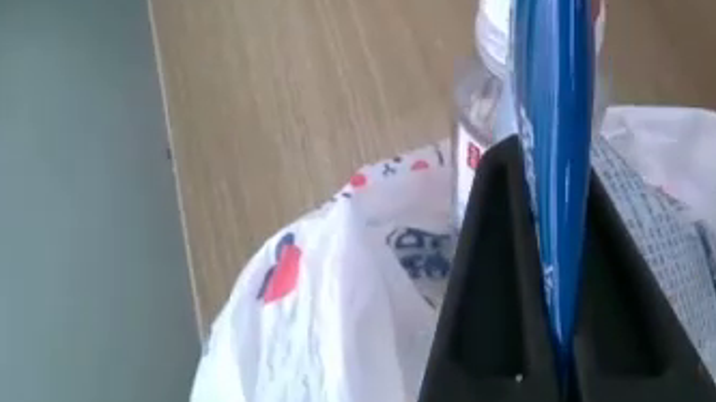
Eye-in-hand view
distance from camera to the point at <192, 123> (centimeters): 45.4
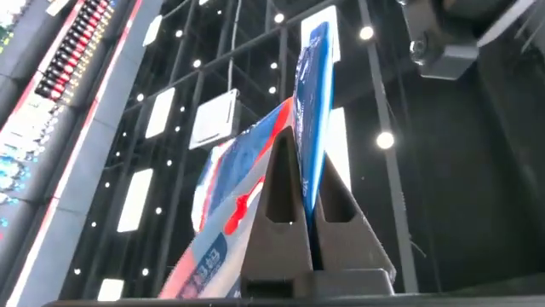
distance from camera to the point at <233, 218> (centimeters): 11.6
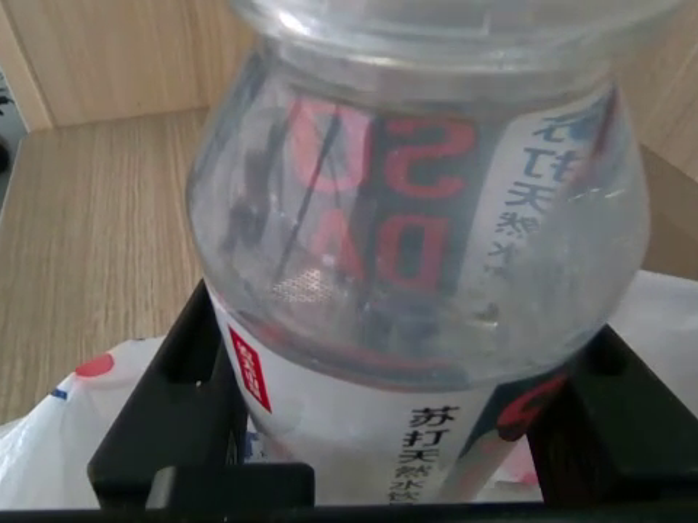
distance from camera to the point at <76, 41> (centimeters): 34.4
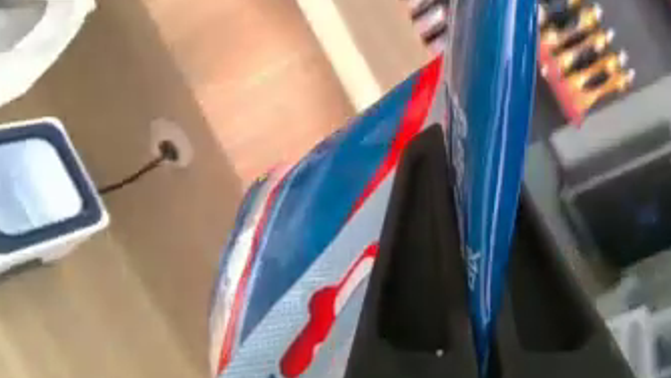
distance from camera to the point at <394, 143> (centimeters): 13.1
